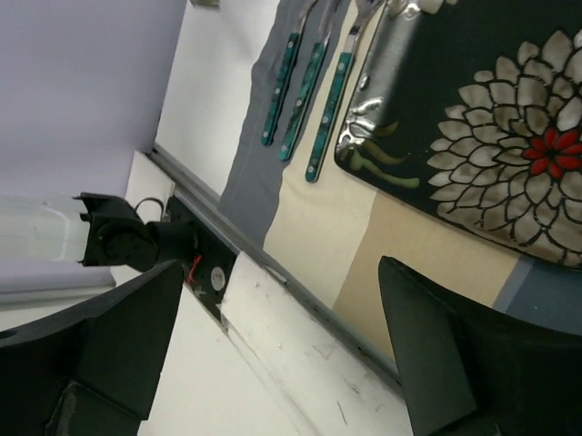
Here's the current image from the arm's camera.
**Question:** i need the depth for the black floral plate located at 464,126
In cm, please. Use a full sentence.
**Answer:** From the look of it, the black floral plate located at 464,126 is 23.2 centimeters from the camera.

**Question:** Does the hand's line of travel pass the black floral plate located at 464,126 at a distance of 5 centimeters or less? (Y/N)
**Answer:** N

